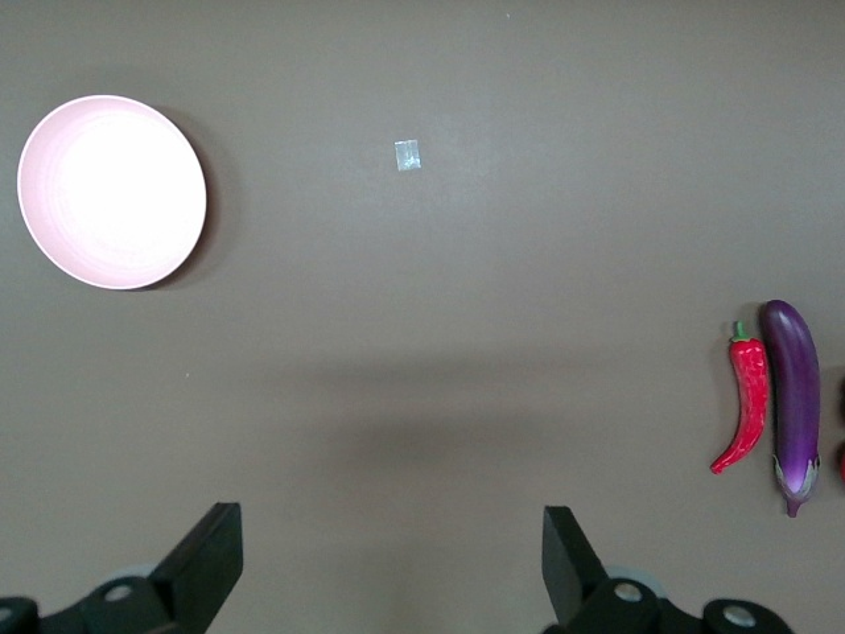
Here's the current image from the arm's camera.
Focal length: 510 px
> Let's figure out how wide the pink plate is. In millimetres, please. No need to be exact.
Around 196mm, I'd say.
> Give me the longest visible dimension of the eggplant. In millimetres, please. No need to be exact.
It comes to about 226mm.
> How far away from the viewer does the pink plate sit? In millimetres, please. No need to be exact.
The pink plate sits about 544mm away.
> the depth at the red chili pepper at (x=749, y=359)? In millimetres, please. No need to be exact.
It's roughly 545mm from the lens.
